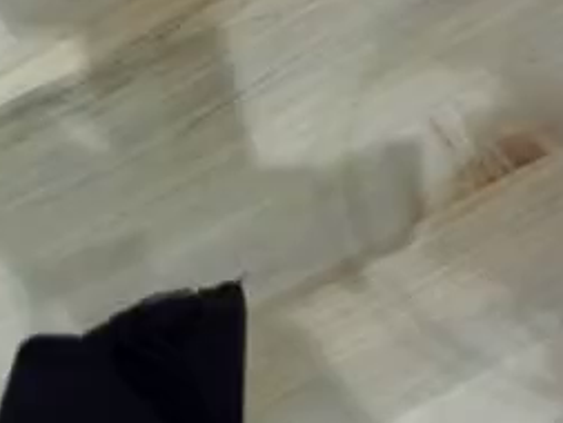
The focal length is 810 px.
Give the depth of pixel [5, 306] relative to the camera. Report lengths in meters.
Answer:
0.370 meters.
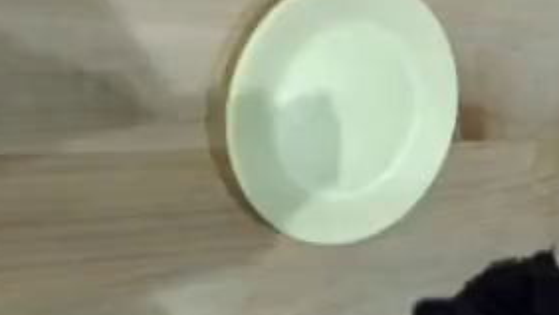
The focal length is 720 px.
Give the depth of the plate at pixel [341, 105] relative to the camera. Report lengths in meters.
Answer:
0.309 meters.
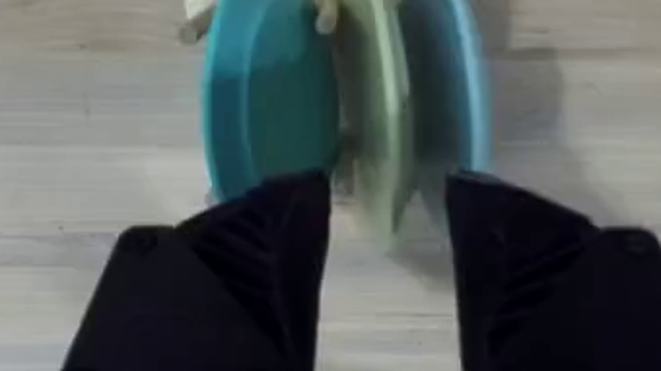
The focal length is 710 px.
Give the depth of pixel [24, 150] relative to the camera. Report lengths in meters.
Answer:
0.353 meters.
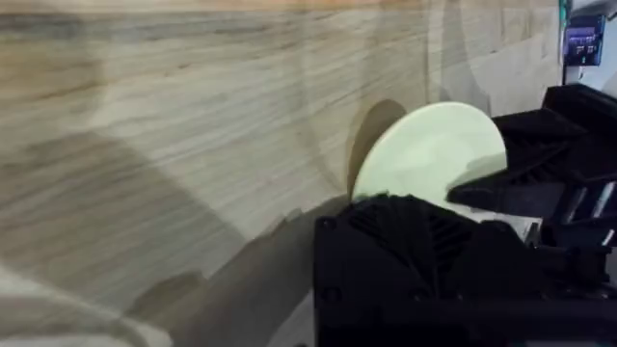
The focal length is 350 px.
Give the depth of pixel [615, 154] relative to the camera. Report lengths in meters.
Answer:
0.208 meters.
